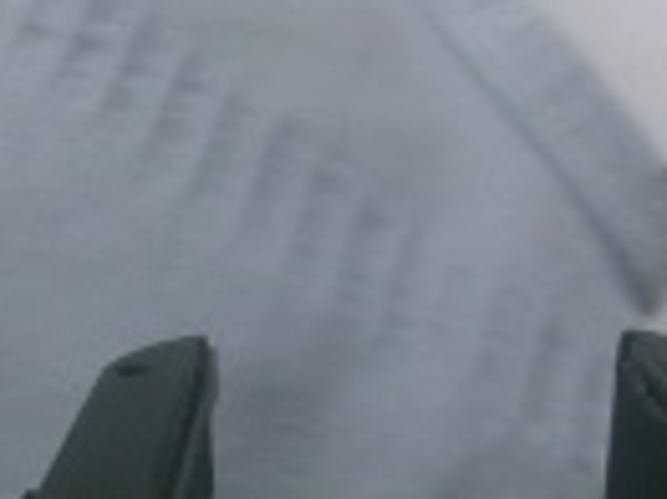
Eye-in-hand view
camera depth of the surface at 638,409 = 0.096 metres
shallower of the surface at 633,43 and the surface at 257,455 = the surface at 257,455
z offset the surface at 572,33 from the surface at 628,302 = 0.072 metres
